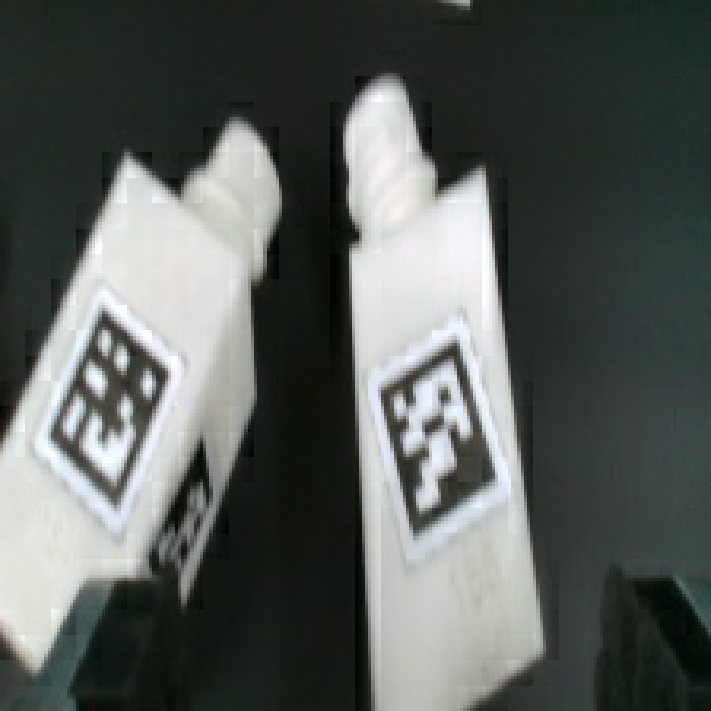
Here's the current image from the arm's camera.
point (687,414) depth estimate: 6 inches
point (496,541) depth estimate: 4 inches
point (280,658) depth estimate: 5 inches
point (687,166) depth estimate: 7 inches
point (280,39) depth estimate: 7 inches
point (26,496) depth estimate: 4 inches
